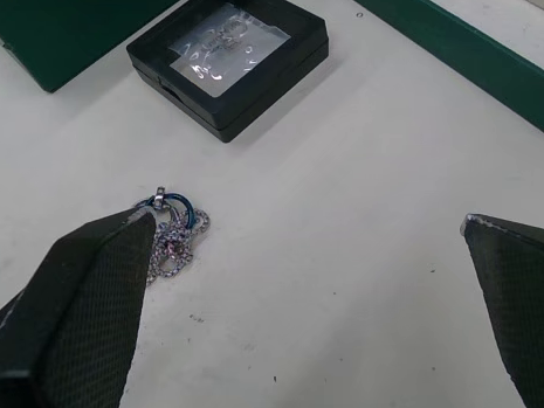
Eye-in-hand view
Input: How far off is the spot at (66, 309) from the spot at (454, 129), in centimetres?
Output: Just about 15.6 centimetres.
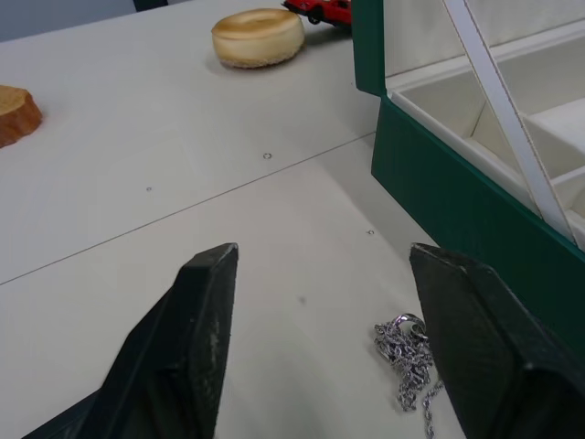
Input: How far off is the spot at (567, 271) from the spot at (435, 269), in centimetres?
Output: Just about 9.3 centimetres.
